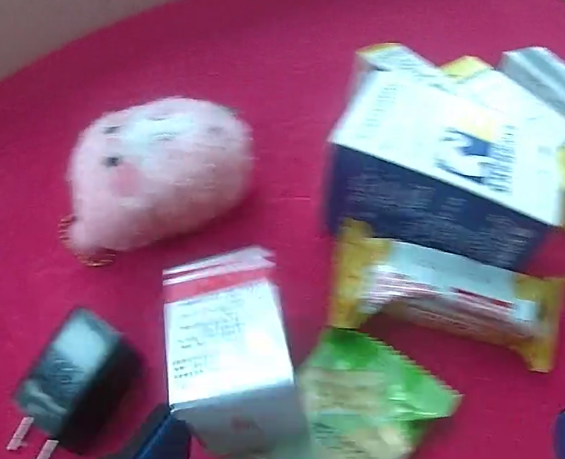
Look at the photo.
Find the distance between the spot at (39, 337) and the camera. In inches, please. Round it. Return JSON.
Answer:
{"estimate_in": 6}
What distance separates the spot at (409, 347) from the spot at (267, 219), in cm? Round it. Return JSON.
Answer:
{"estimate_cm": 8}
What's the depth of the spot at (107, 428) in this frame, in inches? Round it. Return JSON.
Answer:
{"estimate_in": 5}
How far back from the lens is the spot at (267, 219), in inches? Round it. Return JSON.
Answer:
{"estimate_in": 7}
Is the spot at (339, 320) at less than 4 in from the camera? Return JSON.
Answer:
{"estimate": false}
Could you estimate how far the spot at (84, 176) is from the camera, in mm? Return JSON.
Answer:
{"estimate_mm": 150}
